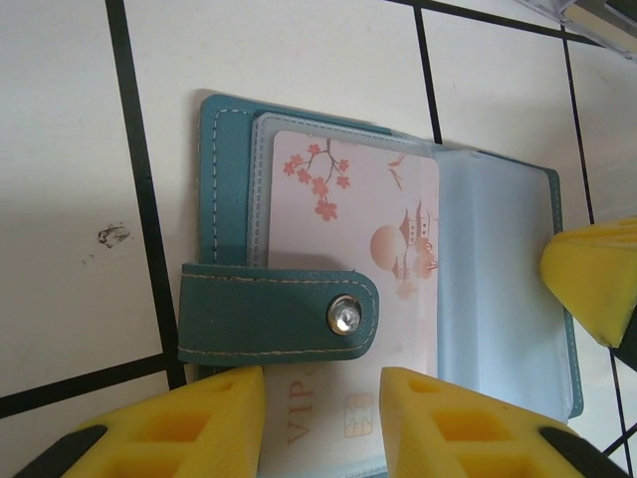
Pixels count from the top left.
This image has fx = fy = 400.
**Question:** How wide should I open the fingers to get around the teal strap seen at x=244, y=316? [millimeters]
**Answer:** My estimate is 21mm.

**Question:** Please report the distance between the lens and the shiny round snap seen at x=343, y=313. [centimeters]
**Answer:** Roughly 9.4cm.

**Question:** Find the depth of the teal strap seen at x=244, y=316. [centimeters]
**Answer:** Around 8.6cm.

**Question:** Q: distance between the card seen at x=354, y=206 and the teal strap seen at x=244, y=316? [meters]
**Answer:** Just about 0.042m.

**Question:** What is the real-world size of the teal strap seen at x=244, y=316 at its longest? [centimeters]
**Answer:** Estimated 4.7cm.

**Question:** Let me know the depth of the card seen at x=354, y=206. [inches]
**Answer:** Roughly 4.2in from the viewpoint.

